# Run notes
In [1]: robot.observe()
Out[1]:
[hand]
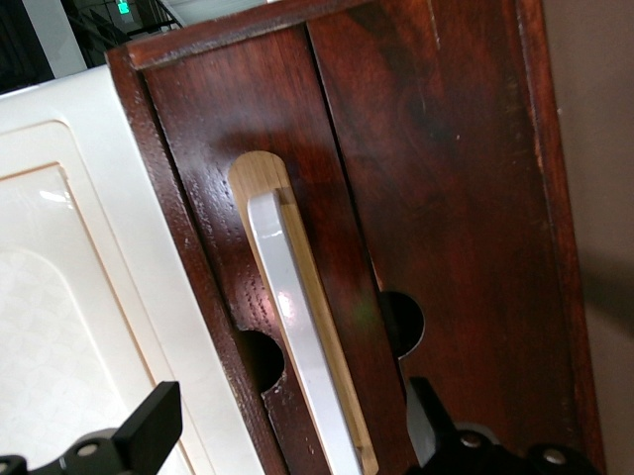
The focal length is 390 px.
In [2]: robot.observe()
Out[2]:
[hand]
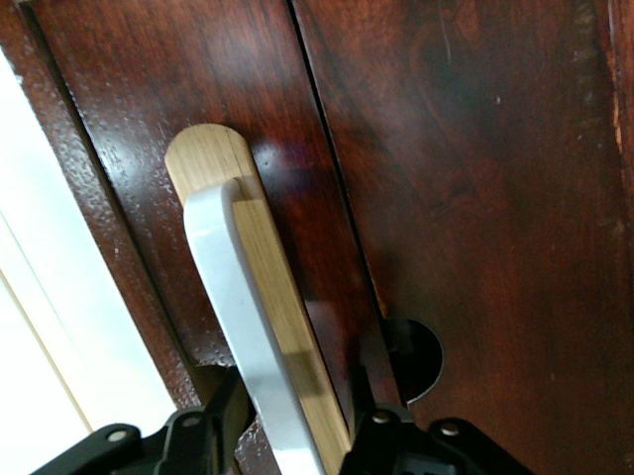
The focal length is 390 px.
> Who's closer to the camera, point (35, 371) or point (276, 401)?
point (276, 401)
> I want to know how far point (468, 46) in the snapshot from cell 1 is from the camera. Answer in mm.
184 millimeters
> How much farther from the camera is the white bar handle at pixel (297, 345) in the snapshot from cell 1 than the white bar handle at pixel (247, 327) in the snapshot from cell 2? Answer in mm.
62 millimeters
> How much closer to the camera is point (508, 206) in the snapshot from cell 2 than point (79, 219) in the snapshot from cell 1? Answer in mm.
52 millimeters
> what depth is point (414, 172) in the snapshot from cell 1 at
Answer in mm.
196 millimeters
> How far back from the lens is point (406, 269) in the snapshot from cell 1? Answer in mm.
208 millimeters
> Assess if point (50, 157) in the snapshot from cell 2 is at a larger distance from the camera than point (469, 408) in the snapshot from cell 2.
nope
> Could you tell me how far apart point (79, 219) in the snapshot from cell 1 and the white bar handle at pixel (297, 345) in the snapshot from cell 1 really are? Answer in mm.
128 millimeters
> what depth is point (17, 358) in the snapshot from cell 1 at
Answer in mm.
211 millimeters
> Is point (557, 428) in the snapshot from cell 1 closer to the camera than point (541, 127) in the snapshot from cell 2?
nope
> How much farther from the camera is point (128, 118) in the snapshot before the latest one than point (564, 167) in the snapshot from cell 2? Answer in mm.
45 millimeters
